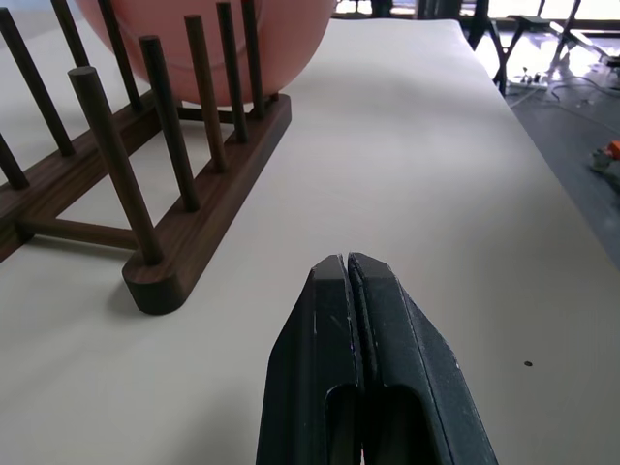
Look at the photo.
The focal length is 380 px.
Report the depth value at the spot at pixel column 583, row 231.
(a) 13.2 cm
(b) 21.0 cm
b
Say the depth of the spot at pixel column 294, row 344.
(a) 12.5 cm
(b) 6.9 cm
b
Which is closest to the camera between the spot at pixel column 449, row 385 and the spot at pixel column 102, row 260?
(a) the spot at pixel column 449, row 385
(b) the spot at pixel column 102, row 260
a
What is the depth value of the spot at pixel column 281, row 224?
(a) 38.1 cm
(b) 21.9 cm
b
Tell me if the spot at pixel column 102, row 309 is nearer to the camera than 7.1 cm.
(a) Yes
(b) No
b
